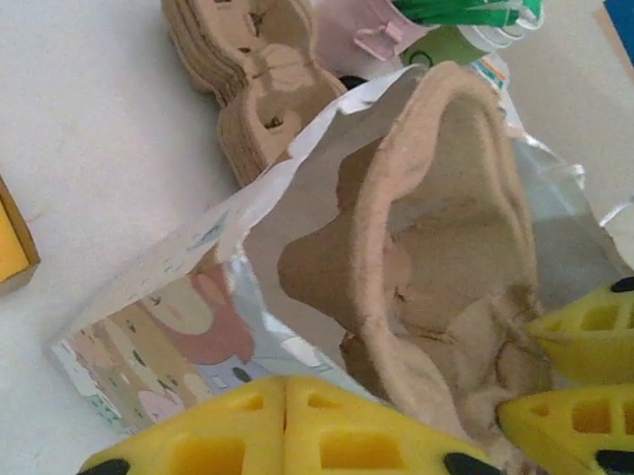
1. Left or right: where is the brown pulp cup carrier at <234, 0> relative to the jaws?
Left
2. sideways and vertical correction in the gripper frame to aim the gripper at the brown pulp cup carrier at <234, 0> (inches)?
Left by 1.6 in and up by 2.0 in
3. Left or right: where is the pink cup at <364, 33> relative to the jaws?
Right
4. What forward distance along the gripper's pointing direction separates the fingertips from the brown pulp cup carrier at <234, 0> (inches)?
15.0 in
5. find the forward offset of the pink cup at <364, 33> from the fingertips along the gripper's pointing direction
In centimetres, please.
39.9 cm
